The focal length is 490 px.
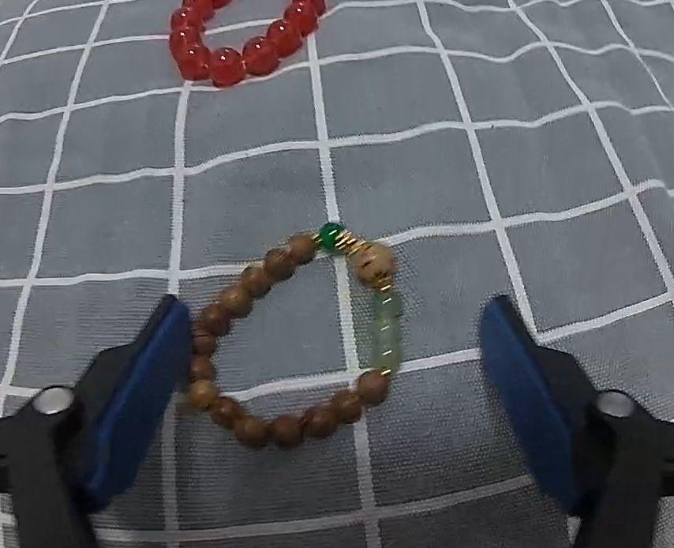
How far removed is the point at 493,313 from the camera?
11.1 cm

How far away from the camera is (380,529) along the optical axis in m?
0.103

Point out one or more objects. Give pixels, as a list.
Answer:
- brown wooden bead bracelet (251, 300)
- red bracelet (251, 24)

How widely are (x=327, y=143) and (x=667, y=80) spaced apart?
0.505ft

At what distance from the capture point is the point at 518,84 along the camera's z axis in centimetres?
16.3

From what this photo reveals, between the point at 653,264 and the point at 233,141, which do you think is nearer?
the point at 653,264

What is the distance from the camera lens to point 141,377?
0.286 feet

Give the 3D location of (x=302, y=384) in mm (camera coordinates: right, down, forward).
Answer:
(-9, 28, 121)

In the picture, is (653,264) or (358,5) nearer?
(653,264)

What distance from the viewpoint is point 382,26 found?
174 millimetres

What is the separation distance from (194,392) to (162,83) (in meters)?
0.117

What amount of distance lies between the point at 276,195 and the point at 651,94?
0.513ft

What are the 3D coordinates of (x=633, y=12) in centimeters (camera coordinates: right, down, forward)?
(14.7, -12.0, 17.9)

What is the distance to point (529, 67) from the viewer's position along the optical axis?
16.6 cm

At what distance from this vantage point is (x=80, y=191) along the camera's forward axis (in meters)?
0.146

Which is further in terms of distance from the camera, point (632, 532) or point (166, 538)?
point (166, 538)

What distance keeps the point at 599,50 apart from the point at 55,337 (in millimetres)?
229

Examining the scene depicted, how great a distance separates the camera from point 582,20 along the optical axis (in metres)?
0.178
